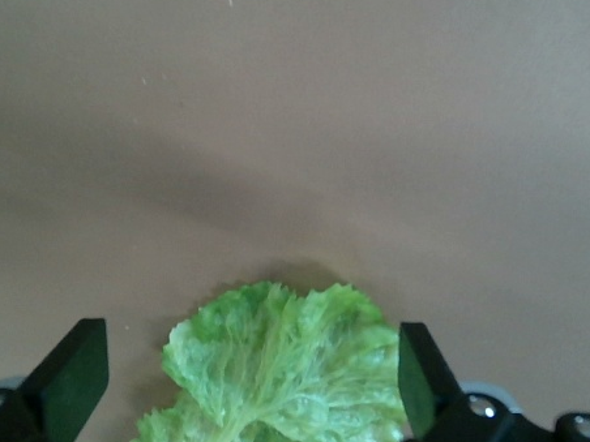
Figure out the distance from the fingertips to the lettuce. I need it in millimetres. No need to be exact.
The gap is 85 mm.
